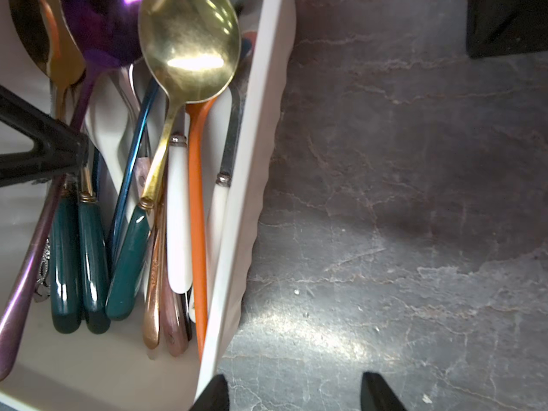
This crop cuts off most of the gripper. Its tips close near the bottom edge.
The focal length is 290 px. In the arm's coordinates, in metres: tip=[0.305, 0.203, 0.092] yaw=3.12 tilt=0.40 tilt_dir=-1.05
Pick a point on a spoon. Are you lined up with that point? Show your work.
Spoon: at (189, 29)
Where the gripper would land: (325, 302)
Error right in the picture ≈ -0.064 m
Error up in the picture ≈ 0.134 m
Picture right, in the arm's axes = (cos(yaw), sin(yaw)) = (cos(3.12), sin(3.12)) = (-1.000, 0.022)
Picture up, in the arm's axes = (-sin(yaw), cos(yaw)) = (-0.022, -1.000)
Move = error right * picture right + error up * picture up = -0.064 * (-1.000, 0.022) + 0.134 * (-0.022, -1.000) = (0.061, -0.135) m
New position = tip + move = (0.305, 0.203) + (0.061, -0.135) = (0.366, 0.068) m
Length of the move = sqrt(0.061^2 + (-0.135)^2) = 0.148 m
Lined up (within 0.02 m)? 0.148 >= 0.02, so no
